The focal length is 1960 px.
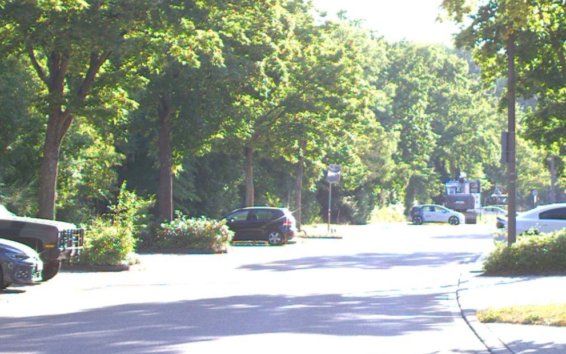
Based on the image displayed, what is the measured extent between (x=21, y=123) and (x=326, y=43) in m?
22.2

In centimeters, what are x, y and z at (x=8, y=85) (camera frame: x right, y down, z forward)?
(-781, -257, 5589)

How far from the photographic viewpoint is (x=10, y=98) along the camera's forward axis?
5756 cm

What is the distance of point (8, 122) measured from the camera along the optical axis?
183 ft

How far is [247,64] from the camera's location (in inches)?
2396

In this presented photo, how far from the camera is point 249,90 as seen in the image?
68.3 metres

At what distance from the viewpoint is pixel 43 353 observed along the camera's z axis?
1867cm

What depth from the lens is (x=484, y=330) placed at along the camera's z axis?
2236 centimetres

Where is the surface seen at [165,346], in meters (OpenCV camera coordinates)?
(-1.14, 1.64, 19.10)

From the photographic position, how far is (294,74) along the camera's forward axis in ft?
217

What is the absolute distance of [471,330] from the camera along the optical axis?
2237 centimetres

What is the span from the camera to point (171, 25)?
51253mm

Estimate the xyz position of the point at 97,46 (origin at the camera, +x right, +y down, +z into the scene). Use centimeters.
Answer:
(-486, -338, 5140)
